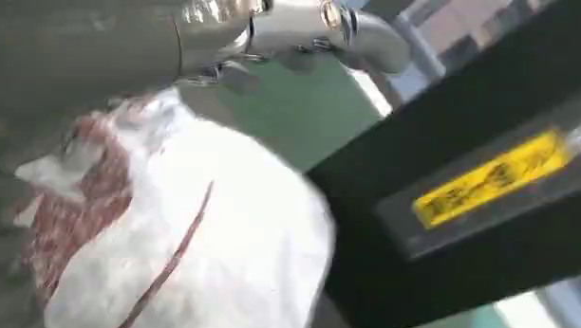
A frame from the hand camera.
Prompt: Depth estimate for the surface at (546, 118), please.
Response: It's about 7.9 inches away.

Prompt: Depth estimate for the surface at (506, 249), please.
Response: It's about 9.2 inches away.

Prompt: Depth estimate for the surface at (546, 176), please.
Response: It's about 8.3 inches away.

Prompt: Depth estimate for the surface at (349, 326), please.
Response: It's about 12.4 inches away.

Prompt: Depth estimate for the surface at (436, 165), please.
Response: It's about 9.4 inches away.

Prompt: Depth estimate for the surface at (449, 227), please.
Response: It's about 9.7 inches away.

